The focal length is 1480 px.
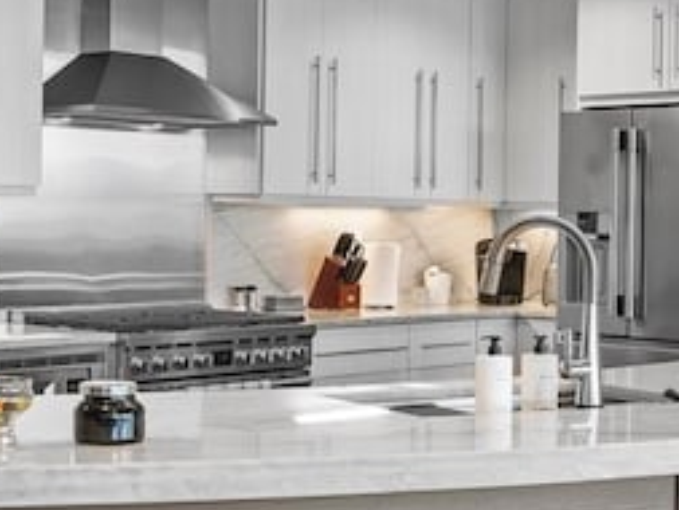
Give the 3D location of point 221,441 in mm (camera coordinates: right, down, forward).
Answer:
(-213, 336, 2687)

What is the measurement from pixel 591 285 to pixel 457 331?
3.46m

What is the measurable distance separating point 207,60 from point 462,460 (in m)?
3.83

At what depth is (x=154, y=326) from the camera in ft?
17.2

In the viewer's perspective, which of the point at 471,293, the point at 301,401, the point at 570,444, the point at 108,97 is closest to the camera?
the point at 570,444

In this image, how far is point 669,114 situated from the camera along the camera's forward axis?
6205mm

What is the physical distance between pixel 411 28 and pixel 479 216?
4.16 feet

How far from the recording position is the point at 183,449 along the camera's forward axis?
8.51 ft

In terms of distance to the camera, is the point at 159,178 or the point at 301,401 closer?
the point at 301,401

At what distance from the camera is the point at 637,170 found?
247 inches

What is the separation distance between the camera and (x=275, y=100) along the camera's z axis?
610 cm

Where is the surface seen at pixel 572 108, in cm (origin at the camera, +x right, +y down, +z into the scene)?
(110, -69, 693)

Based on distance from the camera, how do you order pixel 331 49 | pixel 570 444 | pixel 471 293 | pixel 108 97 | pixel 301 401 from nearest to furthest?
pixel 570 444 → pixel 301 401 → pixel 108 97 → pixel 331 49 → pixel 471 293

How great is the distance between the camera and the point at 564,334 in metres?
3.42

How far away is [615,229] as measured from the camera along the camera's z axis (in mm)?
6334

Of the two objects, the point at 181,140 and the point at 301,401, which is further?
the point at 181,140

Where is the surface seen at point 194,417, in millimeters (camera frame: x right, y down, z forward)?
(-290, 325, 2980)

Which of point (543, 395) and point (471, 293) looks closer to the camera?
point (543, 395)

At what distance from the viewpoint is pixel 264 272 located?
6550 mm

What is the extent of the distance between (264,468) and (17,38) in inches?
119

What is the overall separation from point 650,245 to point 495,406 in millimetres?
3314

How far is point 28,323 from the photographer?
5.41m

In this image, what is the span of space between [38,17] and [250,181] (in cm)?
125
